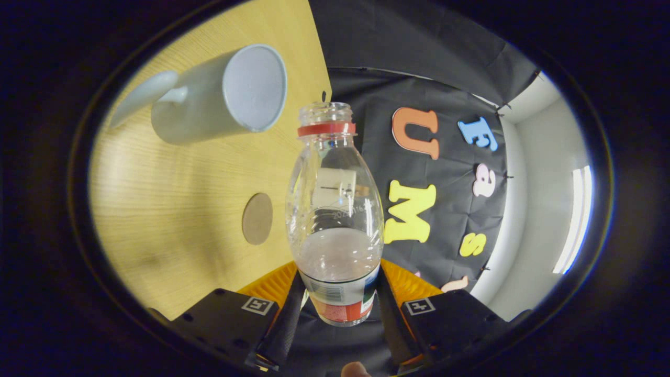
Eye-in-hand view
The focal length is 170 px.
- Check which of the point at (438, 118) and the point at (368, 285) is farther from the camera.
- the point at (438, 118)
- What is the distance between the camera and the point at (254, 168) in cm?
- 27.5 cm
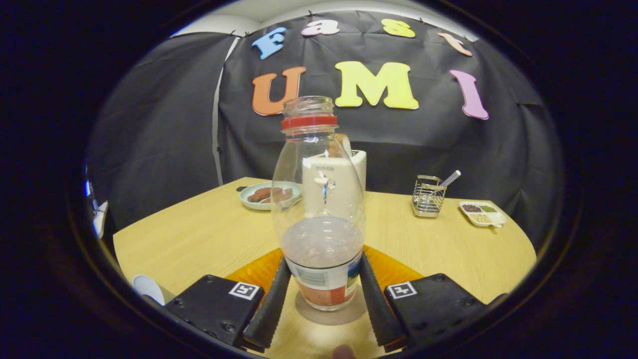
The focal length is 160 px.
- Check which of the point at (382, 240) and the point at (340, 187) is farther from the camera.
- the point at (382, 240)
- What is the distance between the camera and the point at (196, 189) in cm?
- 77.6 cm
